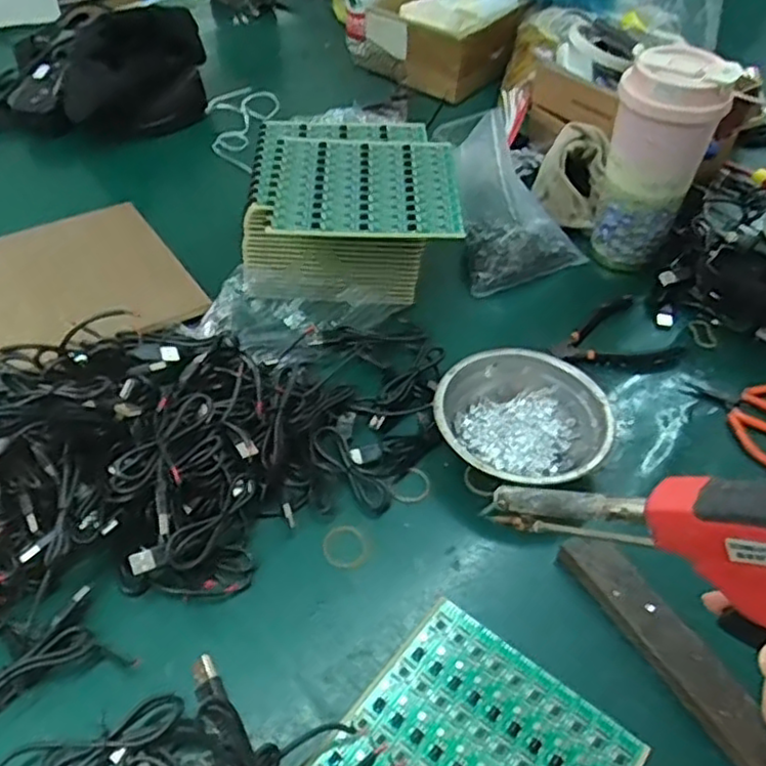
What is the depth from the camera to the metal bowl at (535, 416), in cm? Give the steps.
Edges: (433, 416), (614, 417)
Actual size parallel to the image plane ≈ 13.5 cm
Size in pixels = sqrt((614 - 433)^2 + (417 - 416)^2) = 181 px
Focal length ≈ 710 px
Distance from the camera = focal length * actual size / size in pixels = 710 * 13.5 / 181 = 53.0 cm
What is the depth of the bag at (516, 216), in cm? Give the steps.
Edges: (489, 110), (578, 266)
Actual size parallel to the image plane ≈ 16.9 cm
Size in pixels = sqrt((578 - 489)^2 + (266 - 110)^2) = 180 px
Distance from the camera = focal length * actual size / size in pixels = 710 * 16.9 / 180 = 66.7 cm
